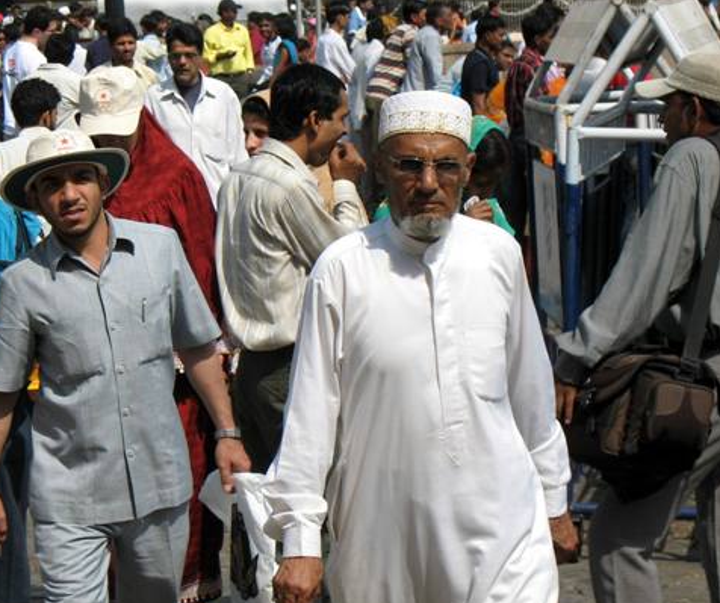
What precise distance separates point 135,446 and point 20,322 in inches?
17.5

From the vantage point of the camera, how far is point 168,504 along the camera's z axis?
6454 mm

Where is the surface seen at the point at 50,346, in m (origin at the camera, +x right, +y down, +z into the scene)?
(-0.81, 0.12, 6.38)

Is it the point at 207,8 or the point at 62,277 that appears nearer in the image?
the point at 62,277

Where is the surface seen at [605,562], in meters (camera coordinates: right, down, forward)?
(0.66, 0.71, 6.57)

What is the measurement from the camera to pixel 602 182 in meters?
9.26

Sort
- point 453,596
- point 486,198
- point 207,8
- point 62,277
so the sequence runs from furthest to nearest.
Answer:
point 207,8
point 486,198
point 62,277
point 453,596

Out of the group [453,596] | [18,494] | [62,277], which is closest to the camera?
[453,596]

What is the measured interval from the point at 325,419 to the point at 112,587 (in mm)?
3011

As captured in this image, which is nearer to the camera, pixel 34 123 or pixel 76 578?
pixel 76 578

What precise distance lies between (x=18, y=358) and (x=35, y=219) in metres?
1.61

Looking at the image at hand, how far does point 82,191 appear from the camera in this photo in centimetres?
644

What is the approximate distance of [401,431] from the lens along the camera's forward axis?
5.42 metres

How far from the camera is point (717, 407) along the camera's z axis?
21.2 ft

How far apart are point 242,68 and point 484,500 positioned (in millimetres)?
18101

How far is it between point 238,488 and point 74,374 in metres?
0.56

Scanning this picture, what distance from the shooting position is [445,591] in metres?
5.41

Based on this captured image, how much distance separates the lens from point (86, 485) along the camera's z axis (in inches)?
250

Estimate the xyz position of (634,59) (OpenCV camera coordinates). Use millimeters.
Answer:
(1101, -971, 9759)

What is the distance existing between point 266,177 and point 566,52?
2733 millimetres

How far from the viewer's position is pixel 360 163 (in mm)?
7954

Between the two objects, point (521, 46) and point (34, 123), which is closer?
point (34, 123)

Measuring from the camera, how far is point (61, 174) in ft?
21.2
